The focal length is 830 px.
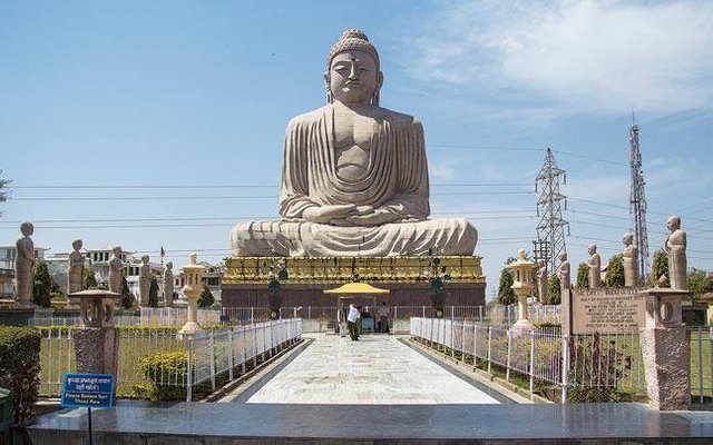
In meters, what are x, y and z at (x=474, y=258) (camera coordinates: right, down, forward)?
(4.94, 1.52, 34.84)

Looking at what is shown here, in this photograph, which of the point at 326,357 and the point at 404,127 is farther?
the point at 404,127

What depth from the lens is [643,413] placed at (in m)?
8.74

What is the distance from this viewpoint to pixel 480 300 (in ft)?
113

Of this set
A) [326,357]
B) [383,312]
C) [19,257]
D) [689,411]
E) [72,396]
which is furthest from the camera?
[383,312]

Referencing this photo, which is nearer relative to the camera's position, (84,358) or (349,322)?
(84,358)

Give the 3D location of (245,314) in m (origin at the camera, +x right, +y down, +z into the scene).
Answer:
(-4.48, 3.71, 33.47)

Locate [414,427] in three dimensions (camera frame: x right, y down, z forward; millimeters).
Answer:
(549, 1930, 7781)

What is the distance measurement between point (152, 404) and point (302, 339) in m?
15.7

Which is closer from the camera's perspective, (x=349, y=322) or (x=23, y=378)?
(x=23, y=378)

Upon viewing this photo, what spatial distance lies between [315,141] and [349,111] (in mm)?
2044

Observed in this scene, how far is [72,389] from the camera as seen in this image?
714cm

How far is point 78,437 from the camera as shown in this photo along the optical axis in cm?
759

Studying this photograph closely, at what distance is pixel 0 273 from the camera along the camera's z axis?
4941 centimetres

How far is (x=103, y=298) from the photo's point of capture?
1013 cm

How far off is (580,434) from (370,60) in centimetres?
3188

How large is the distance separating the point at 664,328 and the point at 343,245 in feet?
87.1

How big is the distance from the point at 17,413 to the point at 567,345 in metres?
6.30

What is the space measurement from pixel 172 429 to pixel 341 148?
30187 mm

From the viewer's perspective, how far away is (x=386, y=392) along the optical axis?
37.7ft

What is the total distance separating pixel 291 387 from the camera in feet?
40.0

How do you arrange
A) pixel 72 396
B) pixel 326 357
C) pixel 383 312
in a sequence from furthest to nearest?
pixel 383 312 → pixel 326 357 → pixel 72 396

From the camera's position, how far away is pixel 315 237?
35500 millimetres
